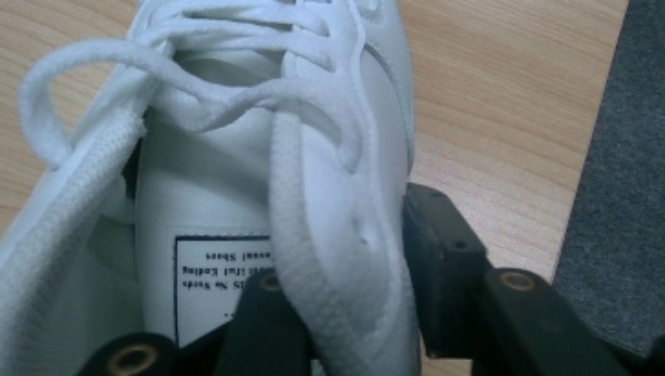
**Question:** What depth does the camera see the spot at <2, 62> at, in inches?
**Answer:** 7.6 in

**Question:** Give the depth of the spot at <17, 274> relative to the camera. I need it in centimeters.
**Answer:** 6.1 cm

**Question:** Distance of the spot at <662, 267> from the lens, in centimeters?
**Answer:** 82.3 cm

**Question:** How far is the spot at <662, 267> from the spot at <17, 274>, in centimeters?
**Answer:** 108.1 cm

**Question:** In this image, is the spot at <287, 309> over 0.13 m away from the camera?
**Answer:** nope

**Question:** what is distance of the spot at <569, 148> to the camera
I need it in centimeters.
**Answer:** 17.8 cm

